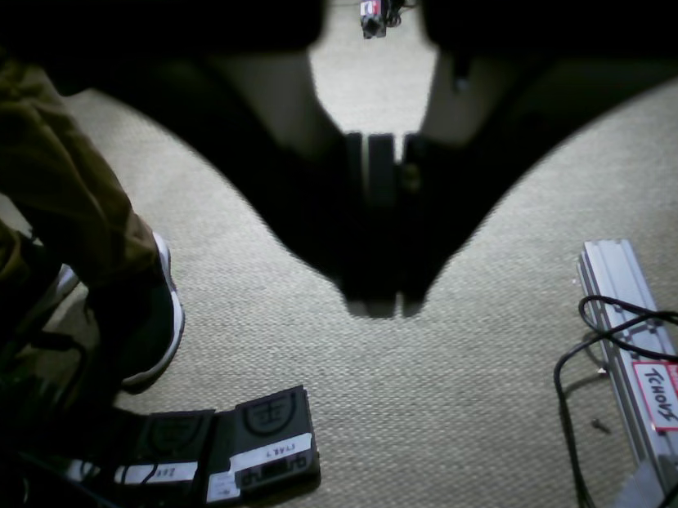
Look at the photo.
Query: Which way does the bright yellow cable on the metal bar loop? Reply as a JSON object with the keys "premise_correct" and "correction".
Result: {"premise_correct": false, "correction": "The cable on the metal bar is black, not bright yellow."}
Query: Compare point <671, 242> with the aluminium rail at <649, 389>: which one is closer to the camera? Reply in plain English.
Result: Of the aluminium rail at <649, 389> and point <671, 242>, the one nearer the lens is the aluminium rail at <649, 389>.
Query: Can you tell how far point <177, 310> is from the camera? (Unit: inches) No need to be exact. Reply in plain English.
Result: Looking through the camera, point <177, 310> is about 26 in away.
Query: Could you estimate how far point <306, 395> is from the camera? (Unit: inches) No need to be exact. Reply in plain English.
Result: The depth of point <306, 395> is 21 in.
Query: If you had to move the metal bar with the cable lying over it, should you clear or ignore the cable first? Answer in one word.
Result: Clear
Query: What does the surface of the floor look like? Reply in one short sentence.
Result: It has a fine, woven-looking texture in a greyish beige.
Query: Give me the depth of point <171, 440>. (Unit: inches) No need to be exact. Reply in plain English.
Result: Relative to the camera, point <171, 440> sits at a depth of 21 in.
